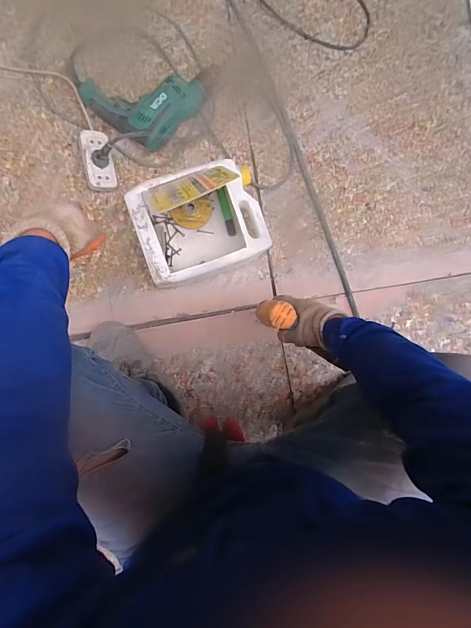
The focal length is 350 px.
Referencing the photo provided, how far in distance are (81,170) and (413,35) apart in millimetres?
842

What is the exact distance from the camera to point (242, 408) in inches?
30.44

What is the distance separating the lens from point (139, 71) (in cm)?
79.4

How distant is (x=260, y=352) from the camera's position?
0.790 metres

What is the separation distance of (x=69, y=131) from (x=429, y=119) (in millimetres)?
827

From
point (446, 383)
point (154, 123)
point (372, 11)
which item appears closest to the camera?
point (446, 383)

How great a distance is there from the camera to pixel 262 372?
788mm

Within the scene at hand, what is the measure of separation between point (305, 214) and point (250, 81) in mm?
323

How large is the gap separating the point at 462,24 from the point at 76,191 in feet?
3.266

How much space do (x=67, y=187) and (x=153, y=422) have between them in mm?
575

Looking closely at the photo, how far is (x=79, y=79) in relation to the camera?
0.767 m

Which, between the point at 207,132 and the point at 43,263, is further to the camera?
the point at 207,132

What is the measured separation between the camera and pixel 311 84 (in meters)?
0.844

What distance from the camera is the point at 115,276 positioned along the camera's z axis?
0.758 metres

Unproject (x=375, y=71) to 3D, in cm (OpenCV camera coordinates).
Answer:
(32.9, -56.5, 86.3)

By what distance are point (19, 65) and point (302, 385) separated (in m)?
0.908

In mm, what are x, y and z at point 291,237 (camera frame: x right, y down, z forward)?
(127, -172, 811)

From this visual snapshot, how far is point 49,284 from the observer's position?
34.8cm

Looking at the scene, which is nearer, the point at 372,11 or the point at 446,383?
the point at 446,383

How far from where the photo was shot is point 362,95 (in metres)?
0.856

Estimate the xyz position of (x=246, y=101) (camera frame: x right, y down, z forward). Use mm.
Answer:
(25, -472, 821)

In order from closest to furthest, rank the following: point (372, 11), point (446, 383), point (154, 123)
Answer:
1. point (446, 383)
2. point (154, 123)
3. point (372, 11)
